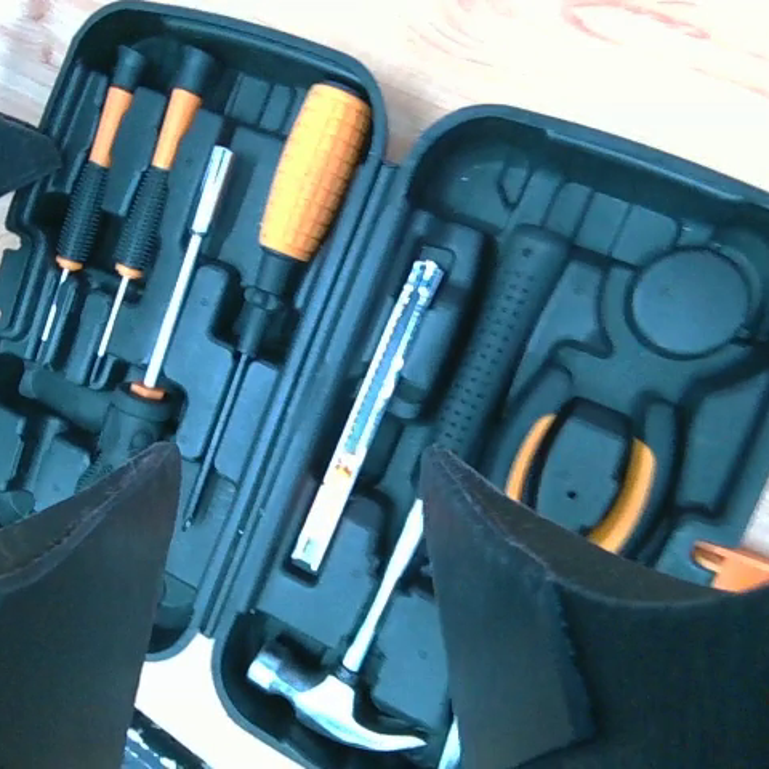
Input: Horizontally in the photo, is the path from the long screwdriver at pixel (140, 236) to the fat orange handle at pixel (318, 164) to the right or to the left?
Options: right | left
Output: right
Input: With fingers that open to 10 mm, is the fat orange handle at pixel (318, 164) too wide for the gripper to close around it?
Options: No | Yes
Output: Yes
